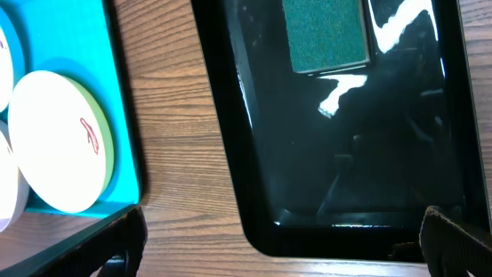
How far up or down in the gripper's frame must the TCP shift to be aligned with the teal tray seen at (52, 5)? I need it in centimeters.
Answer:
4.7 centimeters up
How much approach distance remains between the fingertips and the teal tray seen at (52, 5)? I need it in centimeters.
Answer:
~30.9 centimeters
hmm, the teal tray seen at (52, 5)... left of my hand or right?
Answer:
left
